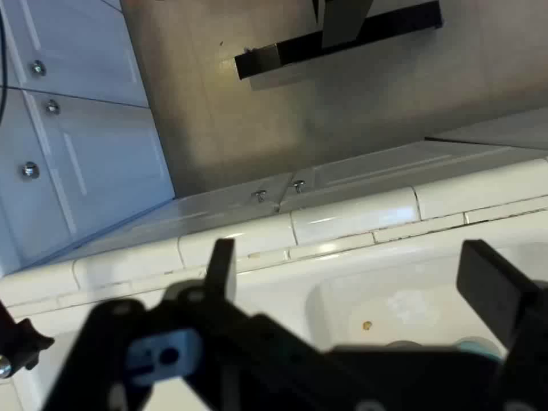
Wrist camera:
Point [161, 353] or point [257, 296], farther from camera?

point [257, 296]

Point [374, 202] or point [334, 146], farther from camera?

point [334, 146]

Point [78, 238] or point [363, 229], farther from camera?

point [78, 238]

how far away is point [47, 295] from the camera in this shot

24.4 inches

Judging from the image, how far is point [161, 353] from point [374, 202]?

18.0 inches

